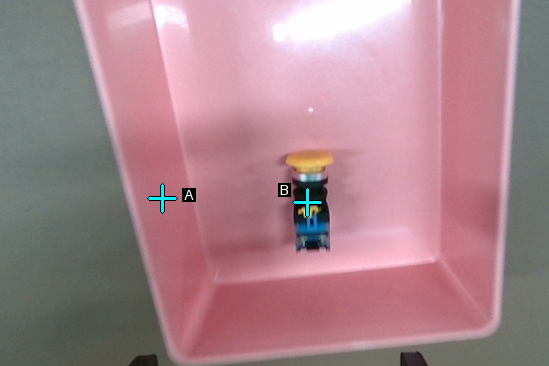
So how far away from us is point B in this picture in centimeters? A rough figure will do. 33 centimeters
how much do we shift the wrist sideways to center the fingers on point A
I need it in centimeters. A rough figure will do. left 10 centimeters
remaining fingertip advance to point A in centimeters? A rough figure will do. 15 centimeters
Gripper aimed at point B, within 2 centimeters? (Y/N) N
